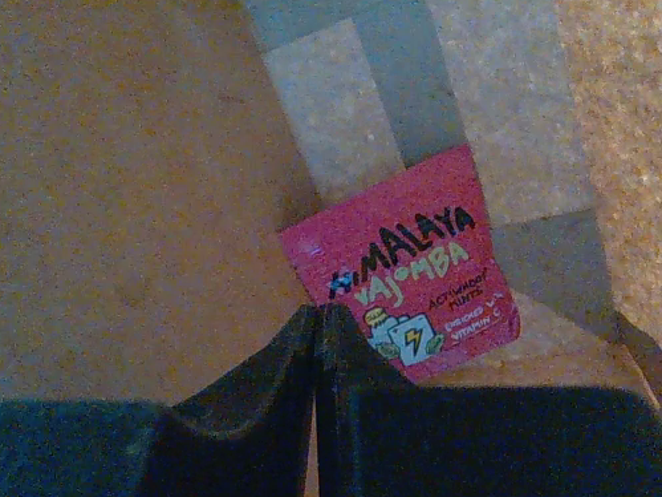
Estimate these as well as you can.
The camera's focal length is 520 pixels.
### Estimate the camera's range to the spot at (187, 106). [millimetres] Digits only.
189

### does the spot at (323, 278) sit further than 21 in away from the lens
Nope.

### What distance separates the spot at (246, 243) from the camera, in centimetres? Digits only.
20.6

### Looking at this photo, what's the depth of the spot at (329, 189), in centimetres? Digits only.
25.4

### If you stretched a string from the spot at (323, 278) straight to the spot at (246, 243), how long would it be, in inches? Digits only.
1.7

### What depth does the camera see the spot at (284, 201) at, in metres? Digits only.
0.231

